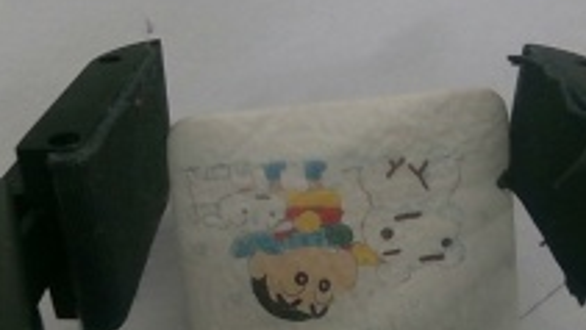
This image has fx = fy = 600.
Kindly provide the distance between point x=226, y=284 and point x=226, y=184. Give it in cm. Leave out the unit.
1.6
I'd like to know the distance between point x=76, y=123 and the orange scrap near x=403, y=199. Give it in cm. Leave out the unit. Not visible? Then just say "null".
null
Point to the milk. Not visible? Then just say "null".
null
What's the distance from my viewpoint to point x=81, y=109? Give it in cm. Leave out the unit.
8.0
